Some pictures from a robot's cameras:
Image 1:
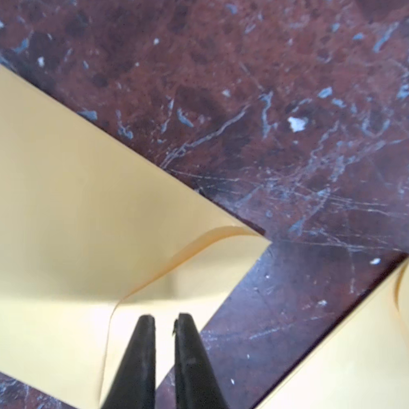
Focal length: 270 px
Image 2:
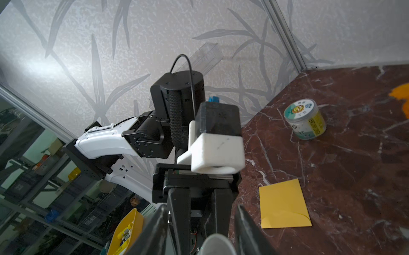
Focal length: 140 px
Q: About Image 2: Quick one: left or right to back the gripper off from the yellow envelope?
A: left
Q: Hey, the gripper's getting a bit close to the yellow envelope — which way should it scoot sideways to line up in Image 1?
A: left
